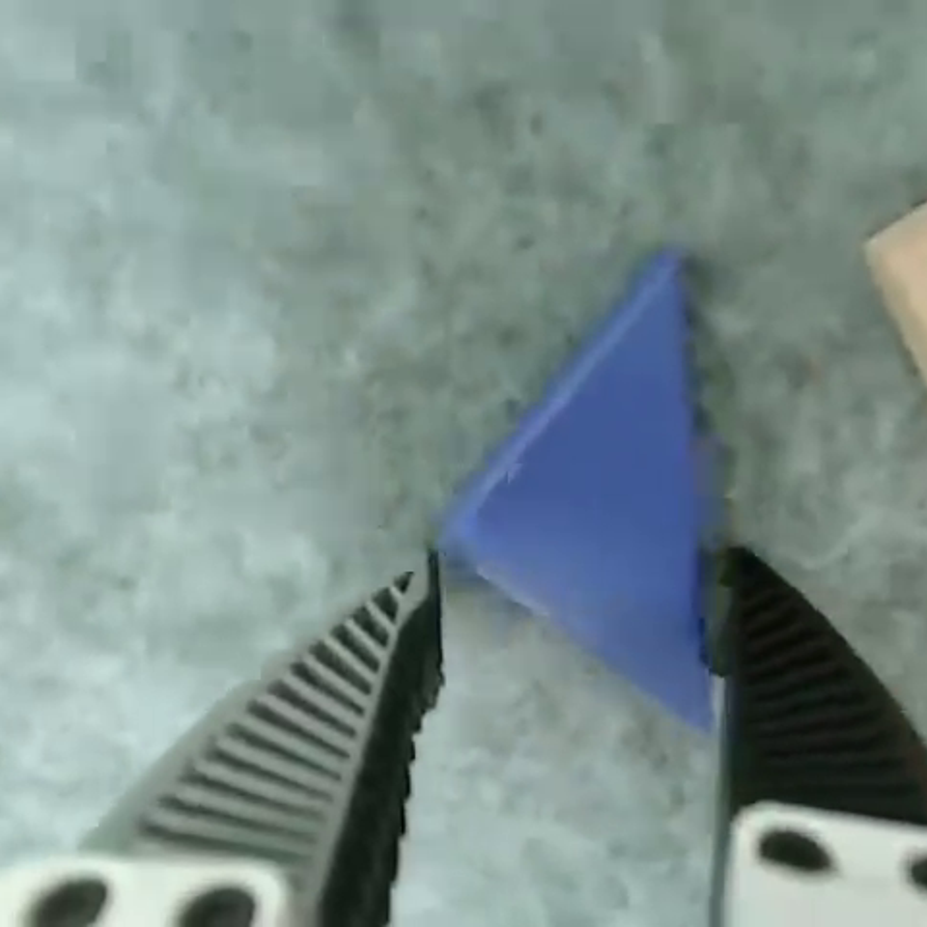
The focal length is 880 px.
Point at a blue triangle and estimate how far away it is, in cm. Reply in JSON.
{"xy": [580, 520], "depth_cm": 10.6}
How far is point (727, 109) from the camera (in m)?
0.097
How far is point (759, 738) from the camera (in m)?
0.089
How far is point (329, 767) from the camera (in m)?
0.086
